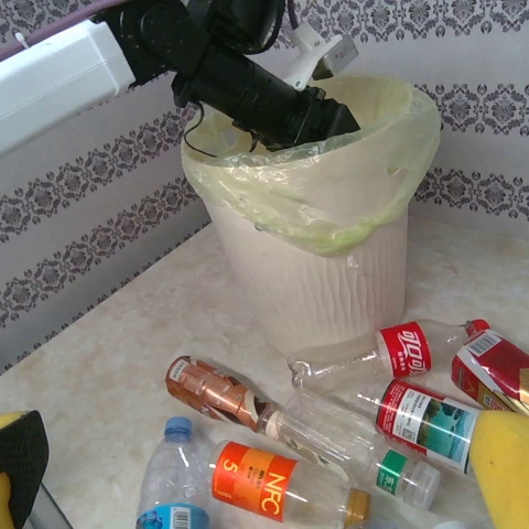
The pale yellow bag near column 344, row 187: left or right of the hand?
right
How far past the fingertips, in the pointing direction, is the pale yellow bag near column 344, row 187, in inches? Roughly is fine.
13
